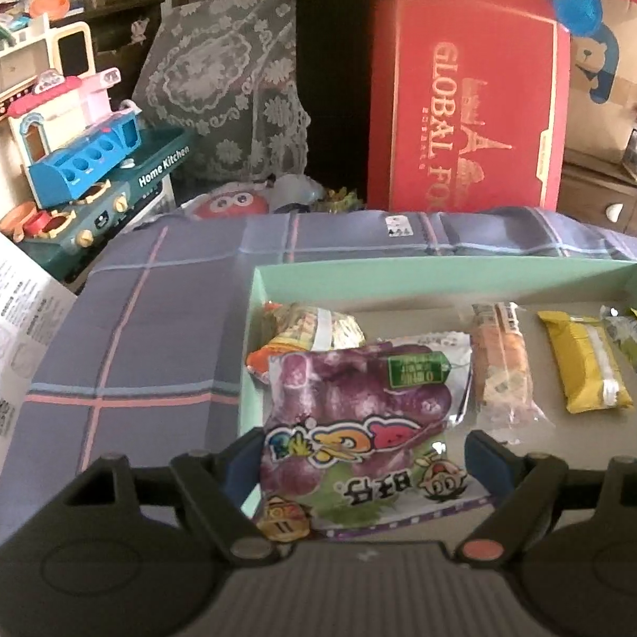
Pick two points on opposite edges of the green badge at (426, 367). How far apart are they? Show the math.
Physical span ≈ 2.3 cm
Opposite edges: (388, 373), (449, 365)
Span in the image = √((449 − 388)² + (373 − 365)²) = 62 px
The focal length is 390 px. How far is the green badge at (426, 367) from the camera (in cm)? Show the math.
Depth = focal length × physical span / span in the image = 390 × 2.3 / 62 = 14.5 cm
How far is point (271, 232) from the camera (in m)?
0.41
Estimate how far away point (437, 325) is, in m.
0.33
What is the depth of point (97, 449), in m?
0.23
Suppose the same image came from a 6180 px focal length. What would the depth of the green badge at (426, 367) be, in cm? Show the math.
Depth = focal length × physical span / span in the image = 6180 × 2.3 / 62 = 229.3 cm
